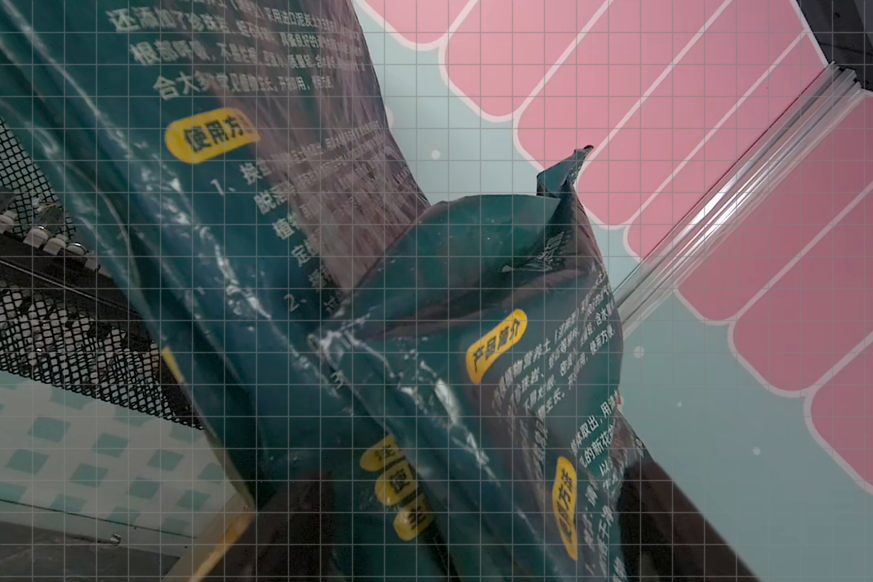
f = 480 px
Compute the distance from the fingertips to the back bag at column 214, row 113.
10.4 cm.
